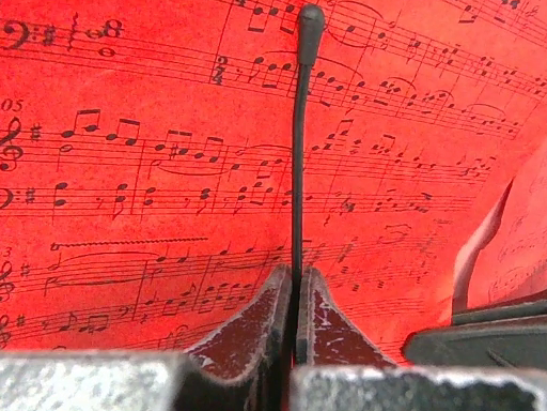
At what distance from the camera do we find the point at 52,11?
87mm

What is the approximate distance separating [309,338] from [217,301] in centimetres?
6.8

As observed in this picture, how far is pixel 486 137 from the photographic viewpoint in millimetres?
170

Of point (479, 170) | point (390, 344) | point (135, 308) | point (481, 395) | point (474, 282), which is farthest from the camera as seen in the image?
point (474, 282)

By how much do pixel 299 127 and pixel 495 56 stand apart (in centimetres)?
7.6

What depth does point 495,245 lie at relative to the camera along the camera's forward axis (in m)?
0.229

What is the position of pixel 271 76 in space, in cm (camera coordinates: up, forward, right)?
(3.1, 11.4, 0.0)

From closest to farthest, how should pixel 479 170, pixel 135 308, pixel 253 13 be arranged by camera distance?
pixel 253 13 → pixel 135 308 → pixel 479 170

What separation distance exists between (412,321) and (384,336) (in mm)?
18

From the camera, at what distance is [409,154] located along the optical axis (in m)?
0.157

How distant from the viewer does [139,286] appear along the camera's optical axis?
13.1 cm

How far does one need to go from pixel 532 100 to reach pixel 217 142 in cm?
12.7

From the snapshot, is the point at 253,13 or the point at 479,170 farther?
the point at 479,170

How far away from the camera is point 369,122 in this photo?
139 millimetres

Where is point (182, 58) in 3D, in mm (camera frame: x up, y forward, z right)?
(31, 102, -19)

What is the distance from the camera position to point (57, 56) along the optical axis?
9.1cm

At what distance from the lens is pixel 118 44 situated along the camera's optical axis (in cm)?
9.4

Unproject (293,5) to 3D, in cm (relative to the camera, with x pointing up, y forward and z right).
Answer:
(4.5, 10.7, 0.5)

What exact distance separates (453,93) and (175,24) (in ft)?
0.312

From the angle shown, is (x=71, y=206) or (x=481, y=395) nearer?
(x=481, y=395)

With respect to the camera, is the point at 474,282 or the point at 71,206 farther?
the point at 474,282

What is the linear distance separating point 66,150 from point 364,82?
7.8 centimetres

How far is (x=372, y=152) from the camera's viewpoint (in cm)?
14.8
